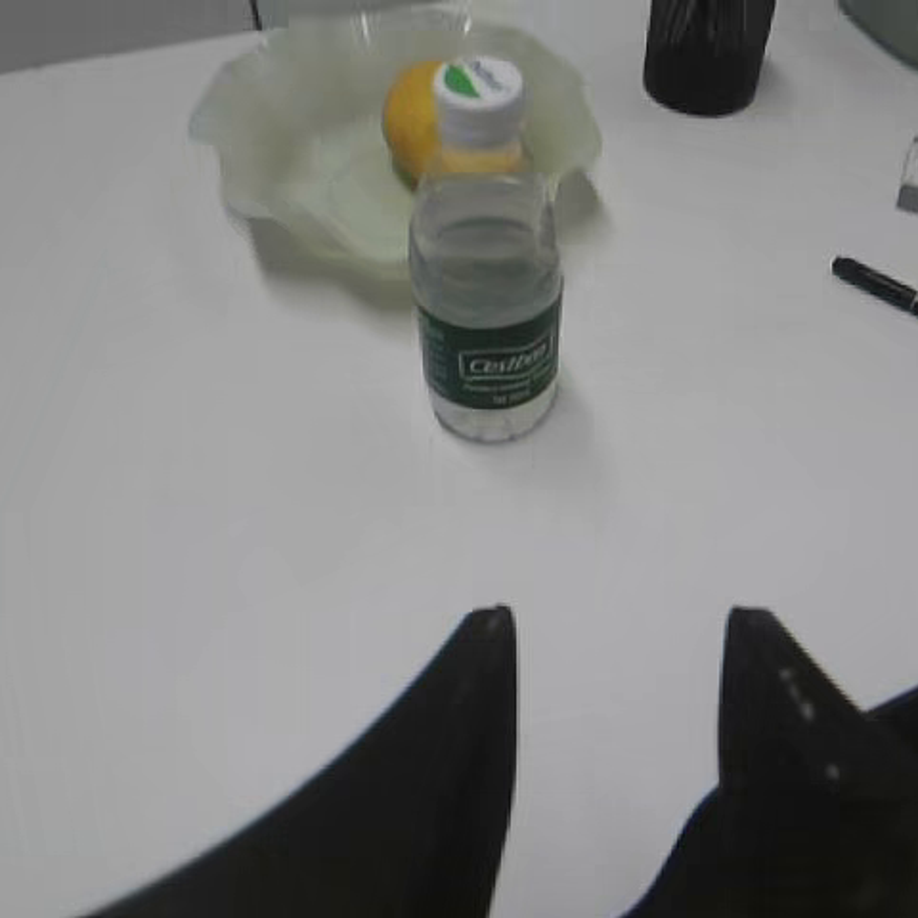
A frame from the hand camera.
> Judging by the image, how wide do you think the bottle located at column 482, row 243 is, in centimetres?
5.6
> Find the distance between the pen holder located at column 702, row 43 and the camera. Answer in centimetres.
58.1
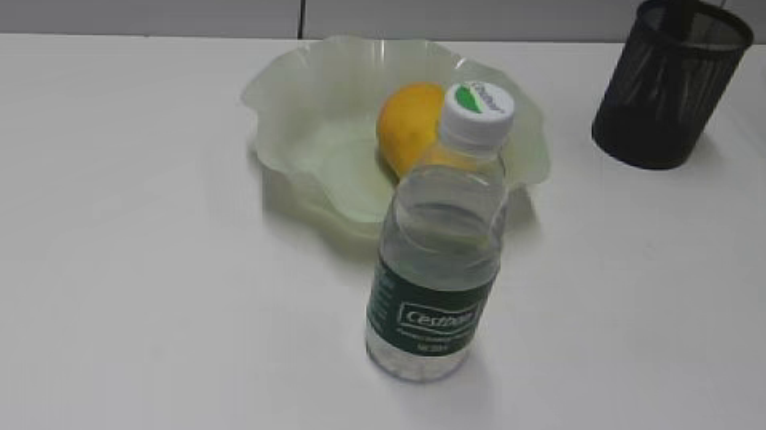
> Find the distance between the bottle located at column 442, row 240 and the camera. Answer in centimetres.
37.3
